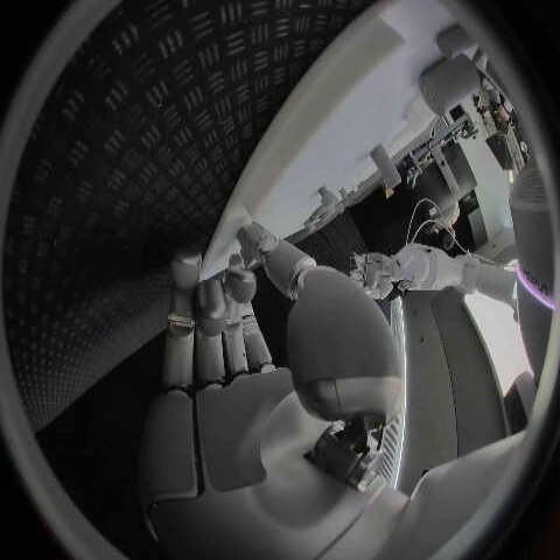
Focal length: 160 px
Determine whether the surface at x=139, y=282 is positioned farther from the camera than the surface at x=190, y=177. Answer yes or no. Yes.
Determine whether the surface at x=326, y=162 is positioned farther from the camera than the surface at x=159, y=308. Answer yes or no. No.
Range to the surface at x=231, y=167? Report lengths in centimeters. 7.2 cm.
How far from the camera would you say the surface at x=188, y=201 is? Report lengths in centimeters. 6.9 cm.
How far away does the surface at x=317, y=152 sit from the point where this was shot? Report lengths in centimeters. 6.9 cm.
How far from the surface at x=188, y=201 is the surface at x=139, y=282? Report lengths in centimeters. 6.4 cm.
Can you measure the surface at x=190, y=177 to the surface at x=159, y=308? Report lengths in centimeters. 14.5 cm.
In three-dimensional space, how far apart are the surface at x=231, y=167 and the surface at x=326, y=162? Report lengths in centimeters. 5.8 cm.
